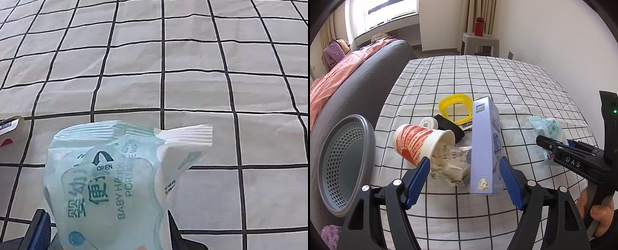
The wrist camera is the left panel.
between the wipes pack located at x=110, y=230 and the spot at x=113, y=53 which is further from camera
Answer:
The spot at x=113, y=53, I'd say.
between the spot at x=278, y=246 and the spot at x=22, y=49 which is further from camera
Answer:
The spot at x=22, y=49, I'd say.
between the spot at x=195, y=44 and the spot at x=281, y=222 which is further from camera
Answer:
The spot at x=195, y=44, I'd say.
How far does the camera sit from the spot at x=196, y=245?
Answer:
Roughly 9.4 centimetres from the viewpoint.
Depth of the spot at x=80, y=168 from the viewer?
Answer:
Depth: 10.2 centimetres.
